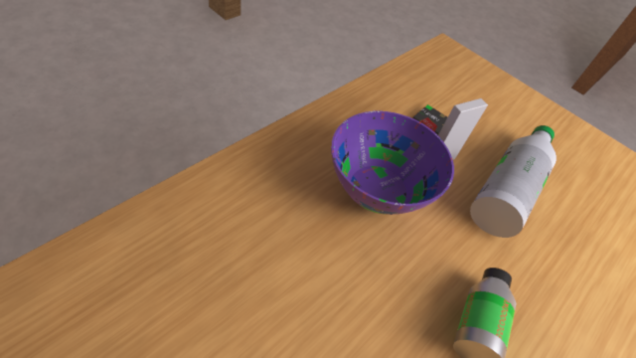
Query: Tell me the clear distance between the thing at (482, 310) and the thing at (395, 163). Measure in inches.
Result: 3.8
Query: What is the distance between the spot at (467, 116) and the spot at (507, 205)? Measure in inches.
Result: 4.8
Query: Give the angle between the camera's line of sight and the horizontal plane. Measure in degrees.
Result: 51
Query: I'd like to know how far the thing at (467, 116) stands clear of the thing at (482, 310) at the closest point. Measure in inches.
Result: 6.8
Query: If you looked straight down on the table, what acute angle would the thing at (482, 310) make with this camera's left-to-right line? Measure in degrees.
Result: 62
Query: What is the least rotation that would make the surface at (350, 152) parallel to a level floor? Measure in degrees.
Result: 59
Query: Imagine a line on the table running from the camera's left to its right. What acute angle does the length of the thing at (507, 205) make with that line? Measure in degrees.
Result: 53
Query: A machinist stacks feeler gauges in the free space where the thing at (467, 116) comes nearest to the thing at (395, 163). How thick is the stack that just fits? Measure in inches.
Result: 0.8
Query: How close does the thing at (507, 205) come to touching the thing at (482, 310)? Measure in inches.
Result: 2.7
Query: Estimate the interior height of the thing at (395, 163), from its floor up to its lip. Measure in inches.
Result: 2.7
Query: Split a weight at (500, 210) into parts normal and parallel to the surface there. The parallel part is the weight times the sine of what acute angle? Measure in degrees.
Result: 90
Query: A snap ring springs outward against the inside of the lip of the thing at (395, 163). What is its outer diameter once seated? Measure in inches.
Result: 5.8
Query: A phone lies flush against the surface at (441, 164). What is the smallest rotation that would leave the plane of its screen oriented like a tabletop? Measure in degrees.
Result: 71
